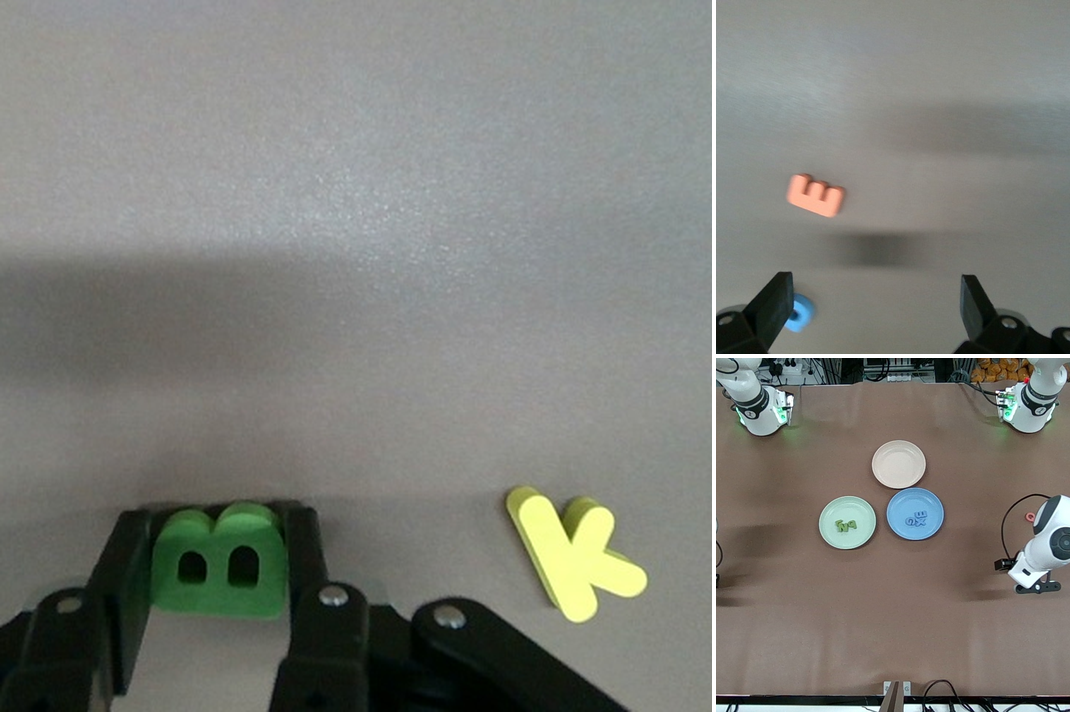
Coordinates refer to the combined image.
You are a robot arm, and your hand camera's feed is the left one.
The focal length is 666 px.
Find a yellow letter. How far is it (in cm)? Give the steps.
Pixel: (575, 554)
Edge pixels: (533, 563), (616, 522)
Span in pixels = sqrt((616 - 533)^2 + (563 - 522)^2) = 93 px
Actual span ≈ 2.2 cm
Depth = focal length * actual span / span in pixels = 666 * 2.2 / 93 = 15.8 cm
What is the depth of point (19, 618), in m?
0.123
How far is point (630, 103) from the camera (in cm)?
15.8
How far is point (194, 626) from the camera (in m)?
0.159
